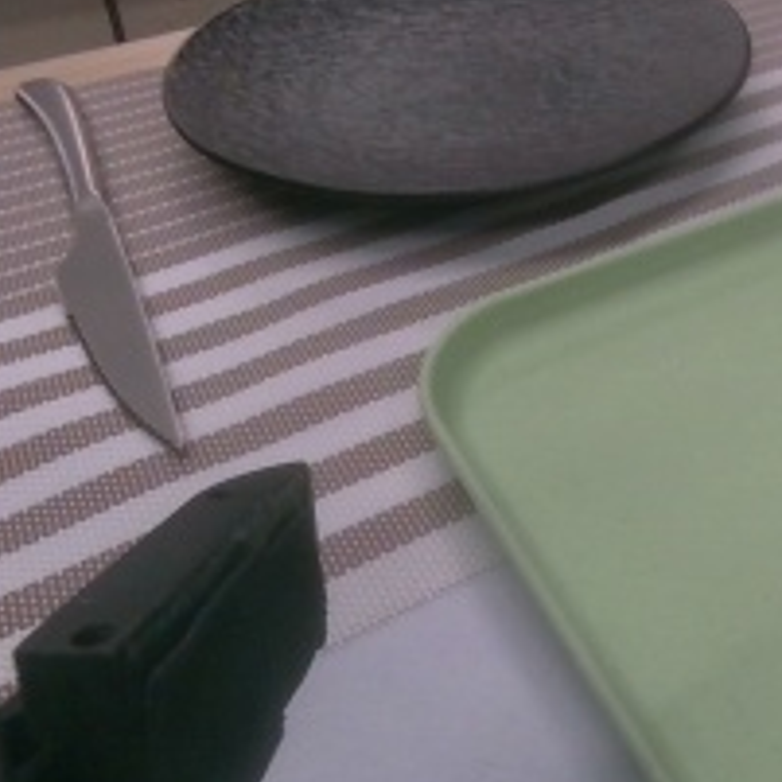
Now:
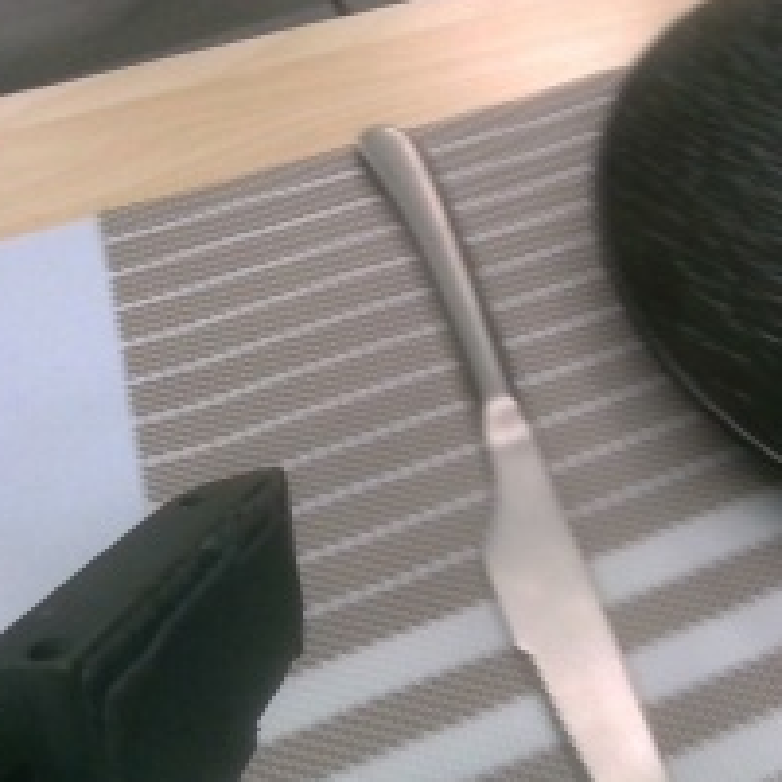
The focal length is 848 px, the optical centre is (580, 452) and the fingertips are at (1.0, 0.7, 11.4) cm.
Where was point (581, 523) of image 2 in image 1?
[139, 261]
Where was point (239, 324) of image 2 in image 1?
out of view
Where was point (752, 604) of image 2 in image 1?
[257, 282]
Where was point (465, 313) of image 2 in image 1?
[78, 165]
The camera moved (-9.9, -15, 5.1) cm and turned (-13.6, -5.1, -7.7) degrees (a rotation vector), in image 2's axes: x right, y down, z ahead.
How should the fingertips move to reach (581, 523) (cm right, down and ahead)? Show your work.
In image 1: (139, 261)
Lens distortion: small
With the camera's turn undone = (139, 261) rotated by (13.6, 5.1, 7.7) degrees = (239, -11)
Shift in y = -11 − 523 = -534 px
Pixels from centre = -11 − 452 = -463 px
Depth = (focal length × move down − pixels from centre × move ahead) / shift = (848 × (-15) − (-463) × 5.1) / (-534) = (-12720 − (-2361.3)) / (-534) = -10358.7 / (-534) = 19.4 cm
Right of the camera = (x − centre x) × depth / focal length = (581 − 580) × 19.4 / 848 = 0.0 cm
Down from the camera = (y − centre y) × depth / focal length = (523 − 452) × 19.4 / 848 = 1.6 cm
From the fingertips = (right, down, depth) − fingertips = (0.0, 1.6, 19.4) − (1.0, 0.7, 11.4) = (-1.0, 0.9, 8.0) cm
Would the fingertips close on that exact spot? no
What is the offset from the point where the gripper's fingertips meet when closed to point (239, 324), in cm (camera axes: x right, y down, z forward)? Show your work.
In image 1: out of view, so can't triangulate
Depth by eye ≈ 22.0 cm
Right of the camera = (x − centre x) × depth / focal length = (239 − 580) × 22.0 / 848 = -8.8 cm
Down from the camera = (y − centre y) × depth / focal length = (324 − 452) × 22.0 / 848 = -3.3 cm
From the fingertips = (right, down, depth) − fingertips = (-8.8, -3.3, 22.0) − (1.0, 0.7, 11.4) = (-9.8, -4.0, 10.6) cm
Would the fingertips close on that exact spot? no
